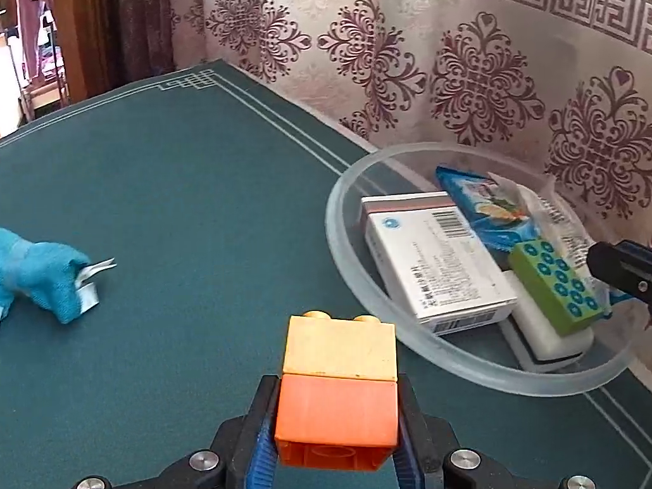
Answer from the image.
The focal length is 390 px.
In image coordinates where y increases downward, which object has the smaller y value: the blue snack packet at 495,212 or the orange block at 330,420?
=> the blue snack packet
If a finger tracing straight across the picture must touch the blue snack packet at 495,212 before the orange block at 330,420, does it start from the left or right?
=> right
When handing tools across in bottom-to-top image order, which of the blue snack packet at 495,212 or the orange block at 330,420 passes over last?
=> the blue snack packet
